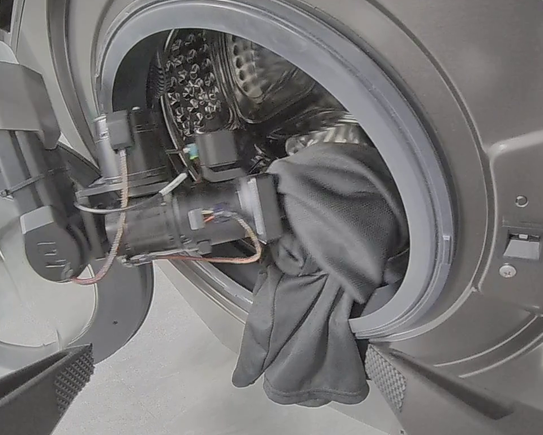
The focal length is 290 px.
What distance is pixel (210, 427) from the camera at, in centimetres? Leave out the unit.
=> 51.8
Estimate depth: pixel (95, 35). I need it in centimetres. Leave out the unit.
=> 17.7
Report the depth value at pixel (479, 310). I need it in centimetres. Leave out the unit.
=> 15.3
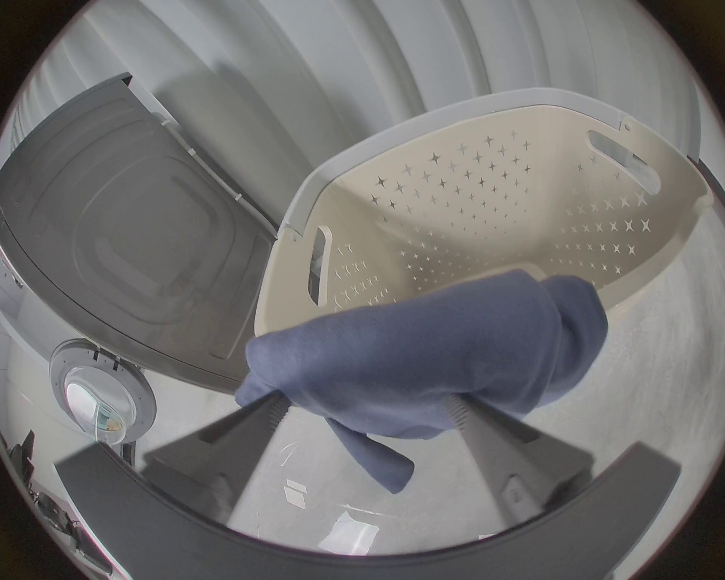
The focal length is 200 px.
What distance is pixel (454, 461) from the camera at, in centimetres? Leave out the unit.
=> 25.2
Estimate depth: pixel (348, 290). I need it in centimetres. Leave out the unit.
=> 23.8
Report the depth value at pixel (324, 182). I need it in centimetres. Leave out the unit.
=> 23.2
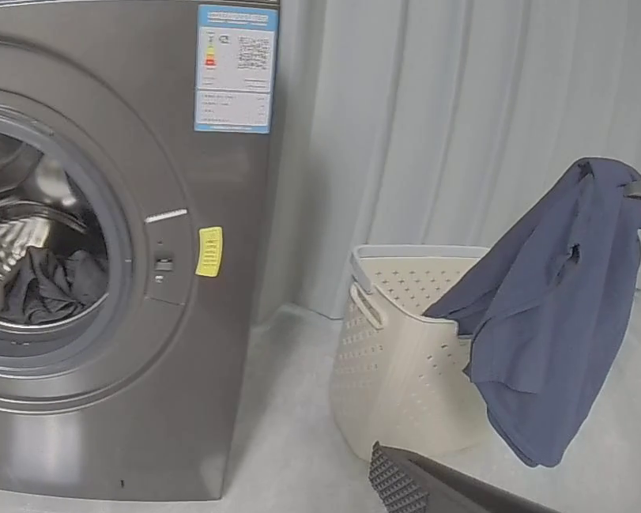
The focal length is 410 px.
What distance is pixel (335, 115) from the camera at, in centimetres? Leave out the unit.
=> 98.0
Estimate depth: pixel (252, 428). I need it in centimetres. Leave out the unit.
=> 79.1
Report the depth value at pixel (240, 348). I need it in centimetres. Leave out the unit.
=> 46.4
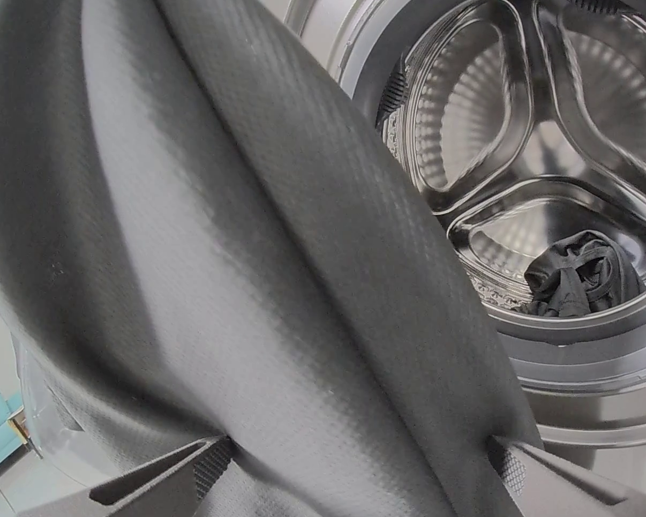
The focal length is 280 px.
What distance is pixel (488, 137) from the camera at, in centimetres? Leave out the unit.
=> 37.7
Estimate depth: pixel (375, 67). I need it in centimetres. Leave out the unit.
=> 19.6
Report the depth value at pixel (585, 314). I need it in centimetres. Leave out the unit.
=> 18.8
